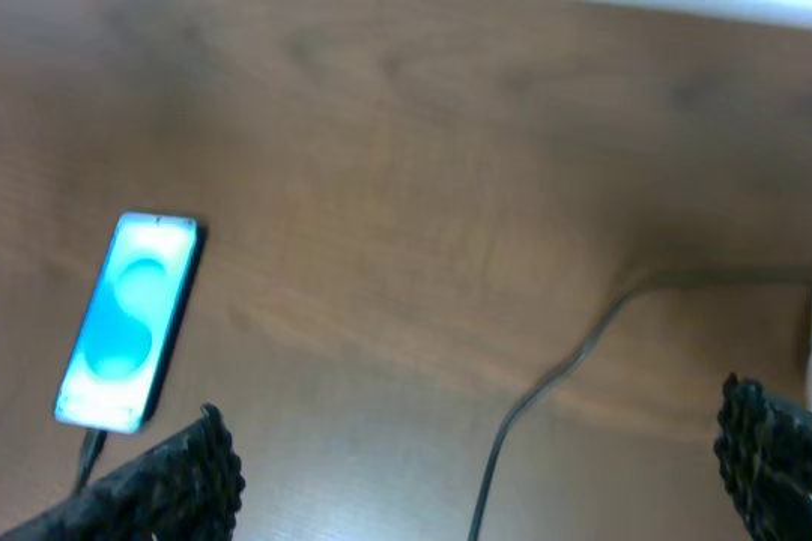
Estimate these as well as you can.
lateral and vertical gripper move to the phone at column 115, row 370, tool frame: left 25.3 cm, then down 14.3 cm
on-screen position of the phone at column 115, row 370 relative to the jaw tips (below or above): above
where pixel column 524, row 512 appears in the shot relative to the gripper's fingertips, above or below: below
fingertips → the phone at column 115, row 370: 36.2 cm
